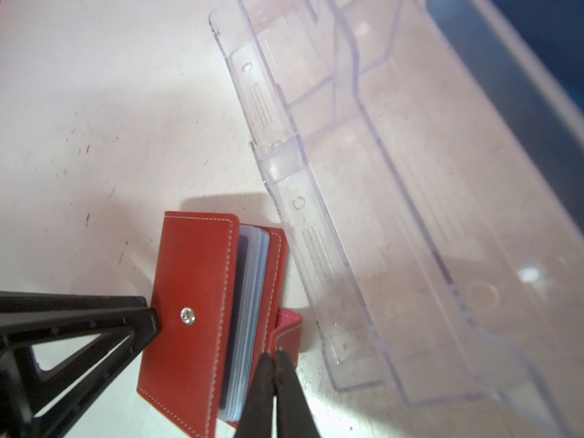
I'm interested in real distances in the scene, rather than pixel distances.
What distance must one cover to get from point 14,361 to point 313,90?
0.187 metres

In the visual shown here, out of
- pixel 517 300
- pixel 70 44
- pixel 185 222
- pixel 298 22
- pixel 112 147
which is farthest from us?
pixel 70 44

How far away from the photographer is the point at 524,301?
10.9 cm

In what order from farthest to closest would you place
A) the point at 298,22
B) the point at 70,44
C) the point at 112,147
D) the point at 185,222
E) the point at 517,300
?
the point at 70,44
the point at 112,147
the point at 298,22
the point at 185,222
the point at 517,300

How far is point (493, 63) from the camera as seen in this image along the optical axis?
126 mm

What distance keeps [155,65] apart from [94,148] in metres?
0.089

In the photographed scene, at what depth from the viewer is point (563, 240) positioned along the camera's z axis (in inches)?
4.29

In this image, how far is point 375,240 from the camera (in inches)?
5.13

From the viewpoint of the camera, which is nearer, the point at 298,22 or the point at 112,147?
the point at 298,22

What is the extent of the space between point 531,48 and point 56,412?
258 millimetres

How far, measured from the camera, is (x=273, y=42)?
16.9 centimetres

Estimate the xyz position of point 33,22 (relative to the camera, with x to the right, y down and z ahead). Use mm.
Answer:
(-332, -237, 301)

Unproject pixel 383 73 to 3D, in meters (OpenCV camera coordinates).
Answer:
(0.048, -0.073, 0.142)

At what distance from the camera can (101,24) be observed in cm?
24.5

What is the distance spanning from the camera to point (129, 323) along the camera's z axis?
0.420ft

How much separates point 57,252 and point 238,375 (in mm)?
211

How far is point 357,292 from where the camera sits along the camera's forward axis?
129 millimetres

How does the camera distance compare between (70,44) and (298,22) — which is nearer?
(298,22)

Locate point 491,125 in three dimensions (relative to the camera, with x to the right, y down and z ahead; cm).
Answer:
(8.9, -3.9, 12.2)

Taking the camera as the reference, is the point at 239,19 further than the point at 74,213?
No

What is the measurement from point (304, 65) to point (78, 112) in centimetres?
23.2

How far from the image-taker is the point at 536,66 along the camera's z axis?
0.396ft

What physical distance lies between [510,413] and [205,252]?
14.3 centimetres
